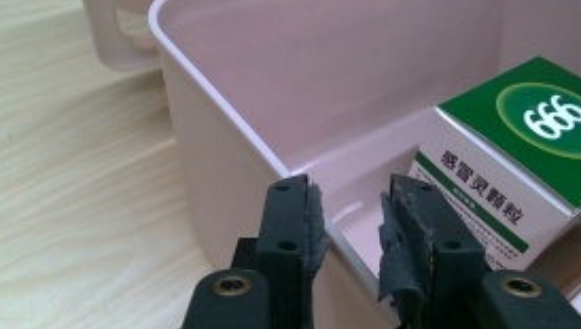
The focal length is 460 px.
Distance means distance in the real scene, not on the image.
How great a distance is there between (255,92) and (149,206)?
0.297 ft

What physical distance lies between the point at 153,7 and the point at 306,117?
0.118 m

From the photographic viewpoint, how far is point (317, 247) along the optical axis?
8.9 centimetres

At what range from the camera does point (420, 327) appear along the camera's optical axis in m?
0.077

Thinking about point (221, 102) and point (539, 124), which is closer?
point (221, 102)

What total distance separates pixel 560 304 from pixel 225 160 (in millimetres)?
103

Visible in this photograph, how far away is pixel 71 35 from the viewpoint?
35.8 cm

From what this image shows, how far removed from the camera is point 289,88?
9.27 inches

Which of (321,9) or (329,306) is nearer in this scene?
(329,306)

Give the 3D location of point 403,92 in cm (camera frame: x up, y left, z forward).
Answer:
(4.5, -7.2, 29.0)

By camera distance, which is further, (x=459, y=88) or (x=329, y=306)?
(x=459, y=88)

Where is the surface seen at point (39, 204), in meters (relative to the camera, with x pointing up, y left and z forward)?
(-0.022, 0.136, 0.252)

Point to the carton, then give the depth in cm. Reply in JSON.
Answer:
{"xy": [543, 151], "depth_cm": 19.4}

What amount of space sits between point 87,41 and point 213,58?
20.5 centimetres

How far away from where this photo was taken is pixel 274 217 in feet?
0.280

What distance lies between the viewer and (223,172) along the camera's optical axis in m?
0.158

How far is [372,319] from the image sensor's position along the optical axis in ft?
0.295

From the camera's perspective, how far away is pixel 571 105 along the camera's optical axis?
217 mm
